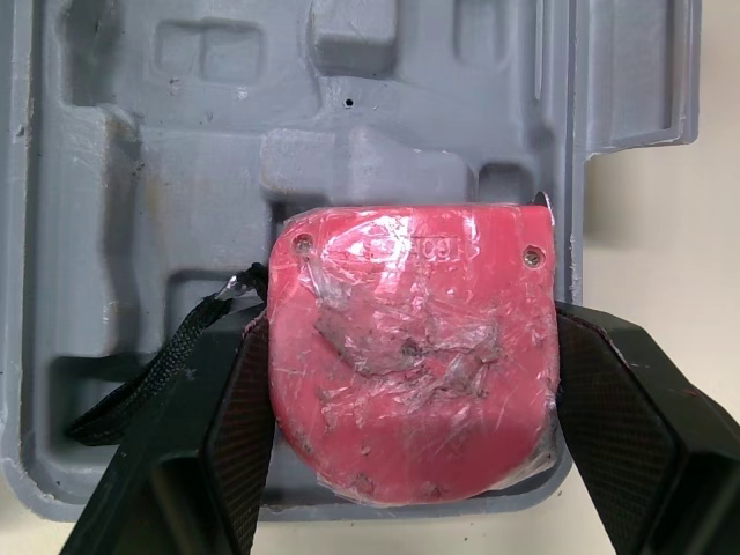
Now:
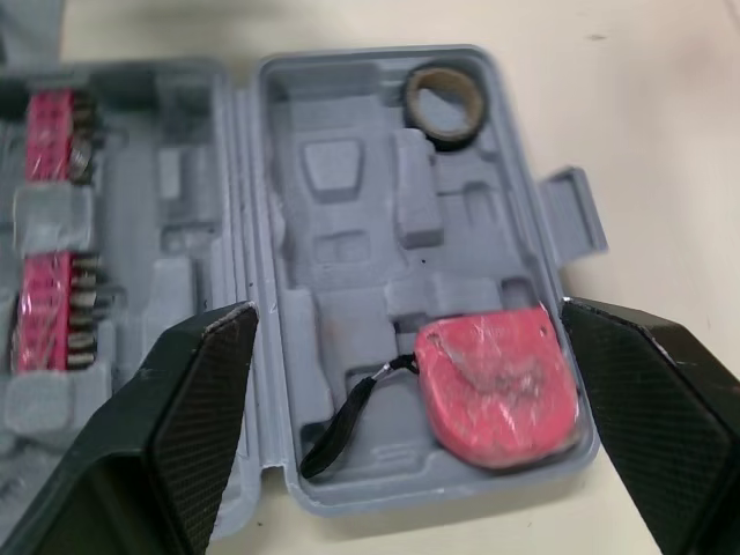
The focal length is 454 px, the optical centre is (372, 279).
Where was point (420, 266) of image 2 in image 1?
[340, 110]
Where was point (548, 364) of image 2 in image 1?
[519, 329]
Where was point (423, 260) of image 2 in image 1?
[349, 101]
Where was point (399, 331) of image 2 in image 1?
[281, 219]
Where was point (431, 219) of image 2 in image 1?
[376, 21]
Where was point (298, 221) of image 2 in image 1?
out of view
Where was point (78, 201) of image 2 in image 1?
out of view
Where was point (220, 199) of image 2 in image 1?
out of view
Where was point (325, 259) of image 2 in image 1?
[171, 66]
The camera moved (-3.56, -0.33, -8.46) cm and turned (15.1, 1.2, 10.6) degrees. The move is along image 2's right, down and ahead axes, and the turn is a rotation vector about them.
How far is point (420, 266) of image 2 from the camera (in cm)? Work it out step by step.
Match in image 1: (340, 110)
Lens distortion: small
Without the rotation = (340, 110) rotated by (-15.1, -1.2, -10.6) degrees = (314, 245)
Shift in x = 314 − 420 = -106 px
Pixels from centre = 314 − 372 = -58 px
Depth = (focal length × move right − pixels from centre × move ahead) / shift = (454 × (-3.56) − (-58) × (-8.46)) / (-106) = (-1616.24 − 490.68) / (-106) = -2106.92 / (-106) = 19.9 cm
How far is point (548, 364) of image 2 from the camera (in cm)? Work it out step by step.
Match in image 1: (519, 329)
Lens distortion: small
Without the rotation = (519, 329) rotated by (-15.1, -1.2, -10.6) degrees = (535, 426)
Shift in y = 426 − 364 = 62 px
Pixels from centre = 426 − 279 = 147 px
Depth = (focal length × move down − pixels from centre × move ahead) / shift = (454 × (-0.33) − 147 × (-8.46)) / 62 = (-149.82 − (-1243.62)) / 62 = 1093.8 / 62 = 17.6 cm
